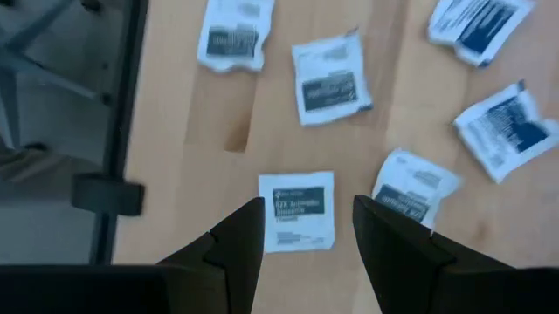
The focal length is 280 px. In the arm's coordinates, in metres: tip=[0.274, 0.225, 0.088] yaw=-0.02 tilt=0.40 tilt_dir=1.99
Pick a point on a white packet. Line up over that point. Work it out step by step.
White packet: at (298, 193)
Going straight down, the gripper lands at: (318, 186)
Offset right in the picture: about -0.014 m
Offset up in the picture: about -0.005 m
Picture right, in the arm's axes = (cos(yaw), sin(yaw)) = (cos(-0.02), sin(-0.02)) = (1.000, -0.020)
Picture up, in the arm's axes = (-sin(yaw), cos(yaw)) = (0.020, 1.000)
Move = offset right * picture right + offset up * picture up = -0.014 * (1.000, -0.020) + (-0.005) * (0.020, 1.000) = (-0.014, -0.005) m
Goal = tip + move = (0.274, 0.225) + (-0.014, -0.005) = (0.260, 0.220) m
Length of the move = sqrt((-0.014)^2 + (-0.005)^2) = 0.015 m
Lined up before moving (within 0.02 m)? 0.015 < 0.02, so yes
